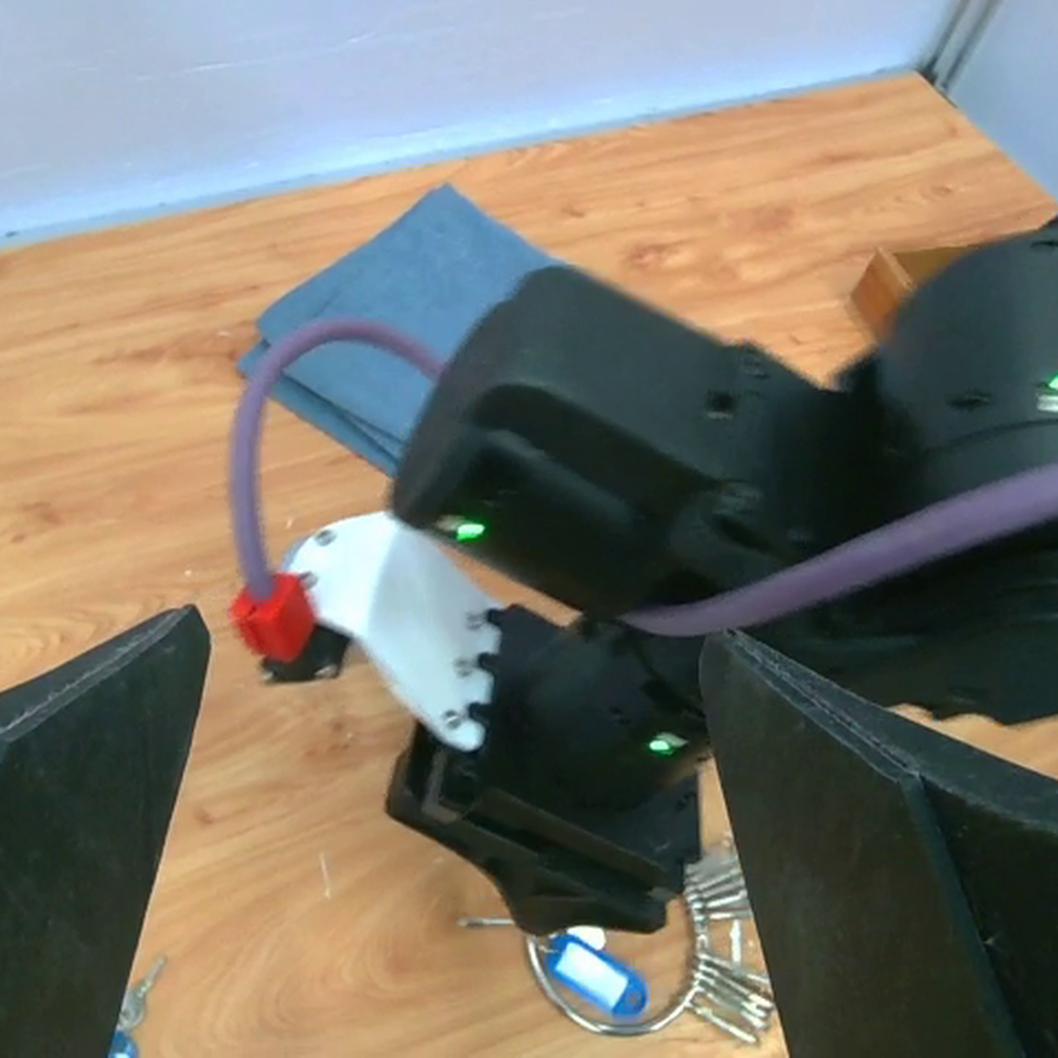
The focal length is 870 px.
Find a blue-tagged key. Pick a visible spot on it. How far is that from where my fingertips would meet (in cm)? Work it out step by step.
Where the fingertips would meet: at (448, 644), depth ≈ 14.9 cm
Blue-tagged key: at (607, 981), depth ≈ 38.7 cm
Forward = object depth - fingertip depth = 38.7 - 14.9 = 23.8 cm
Right of the fingertips ≈ 7.1 cm
Down from the fingertips ≈ 18.3 cm
Total distance = √(forward² + right² + down²) = √(23.8² + 7.1² + 18.3²) = 30.9 cm
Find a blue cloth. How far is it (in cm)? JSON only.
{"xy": [446, 263], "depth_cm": 59.8}
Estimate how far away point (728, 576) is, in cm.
17.7
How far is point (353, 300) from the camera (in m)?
0.576
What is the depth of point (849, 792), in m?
0.093
